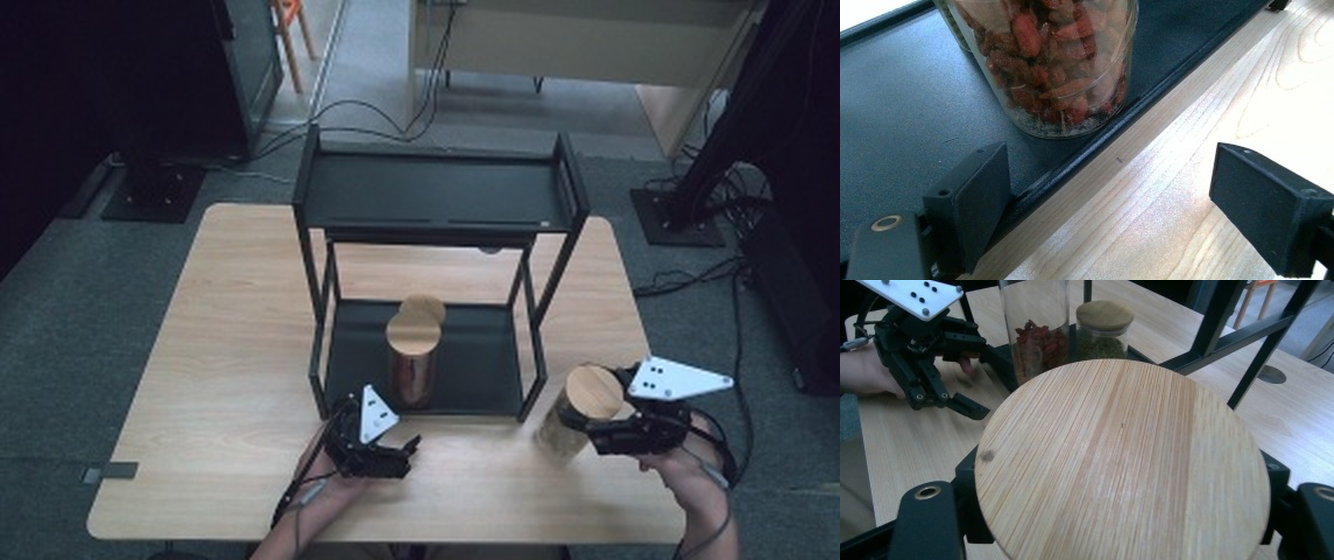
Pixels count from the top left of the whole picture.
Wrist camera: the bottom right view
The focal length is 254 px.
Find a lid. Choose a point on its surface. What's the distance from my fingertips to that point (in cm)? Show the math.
Where the fingertips would meet: at (1106, 434), depth: about 11.2 cm
Lid: at (1122, 460), depth: about 6.7 cm
Ahead = object depth - fingertip depth = 6.7 - 11.2 = -4.5 cm
Right of the fingertips: about 0.1 cm
Down from the fingertips: about 0.4 cm
Distance = sqrt(ahead^2 + right^2 + down^2) = sqrt((-4.5)^2 + 0.1^2 + 0.4^2) = 4.5 cm
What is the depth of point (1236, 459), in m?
0.067
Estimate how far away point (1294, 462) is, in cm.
27.5
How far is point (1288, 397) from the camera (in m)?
0.350
